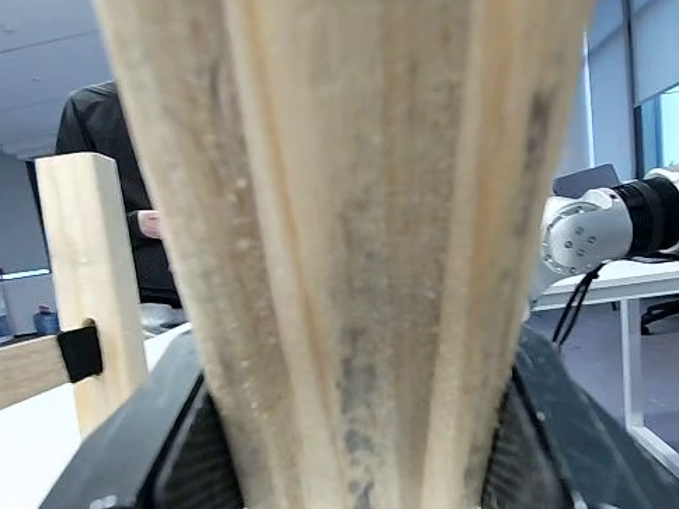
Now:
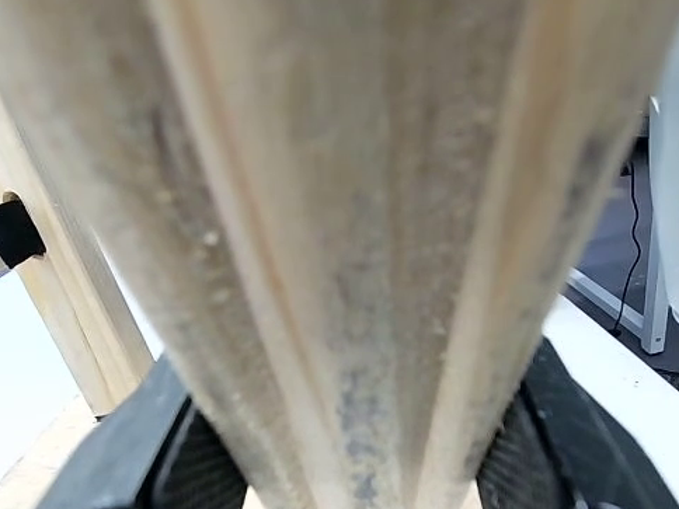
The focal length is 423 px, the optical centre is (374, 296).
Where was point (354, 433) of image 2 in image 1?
moved
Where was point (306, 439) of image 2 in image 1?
moved
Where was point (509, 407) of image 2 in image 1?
on the gripper
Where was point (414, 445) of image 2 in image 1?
moved
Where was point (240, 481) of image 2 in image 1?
on the gripper
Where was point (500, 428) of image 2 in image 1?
on the gripper
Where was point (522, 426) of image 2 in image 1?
on the gripper
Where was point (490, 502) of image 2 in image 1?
on the gripper
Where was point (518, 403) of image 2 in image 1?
on the gripper
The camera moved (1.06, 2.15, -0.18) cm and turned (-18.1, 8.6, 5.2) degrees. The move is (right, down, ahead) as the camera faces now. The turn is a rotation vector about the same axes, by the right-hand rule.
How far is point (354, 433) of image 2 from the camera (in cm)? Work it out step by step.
In image 1: it moved, so can't triangulate
Estimated depth ≈ 6.0 cm
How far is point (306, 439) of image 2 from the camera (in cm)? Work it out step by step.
In image 1: it moved, so can't triangulate
Estimated depth ≈ 6.1 cm
